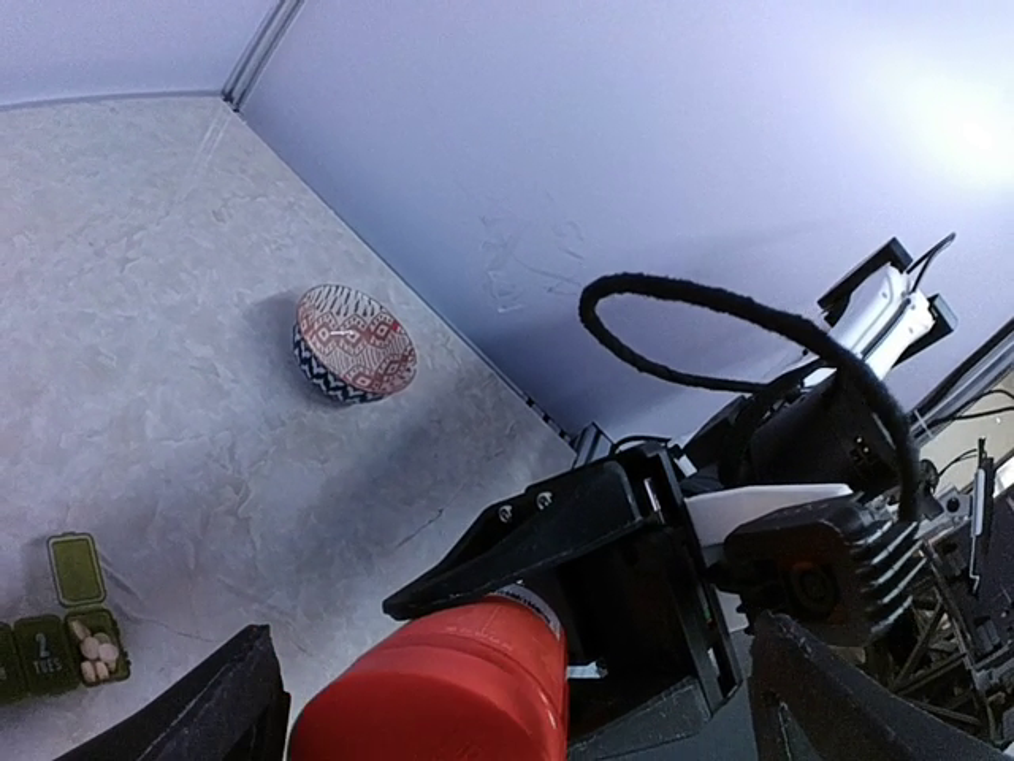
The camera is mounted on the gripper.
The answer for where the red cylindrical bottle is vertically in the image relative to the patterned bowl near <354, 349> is down.
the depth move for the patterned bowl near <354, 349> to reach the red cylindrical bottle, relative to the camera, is closer
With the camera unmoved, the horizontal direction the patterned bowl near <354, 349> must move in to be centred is right.
